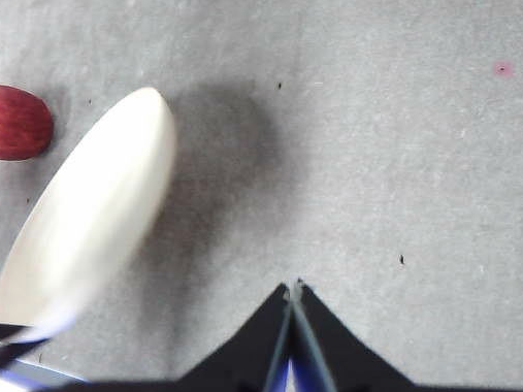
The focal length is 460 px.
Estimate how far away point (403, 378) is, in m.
0.083
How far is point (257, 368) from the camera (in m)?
0.083
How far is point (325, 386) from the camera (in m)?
0.082
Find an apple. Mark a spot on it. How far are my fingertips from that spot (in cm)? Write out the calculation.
Where the fingertips would meet: pixel (297, 293), depth ≈ 13.4 cm
Apple: pixel (8, 127), depth ≈ 43.4 cm
Forward = object depth - fingertip depth = 43.4 - 13.4 = 30.0 cm
Right of the fingertips ≈ -26.9 cm
Down from the fingertips ≈ -9.7 cm
Total distance = √(forward² + right² + down²) = √(30.0² + (-26.9)² + (-9.7)²) = 41.4 cm
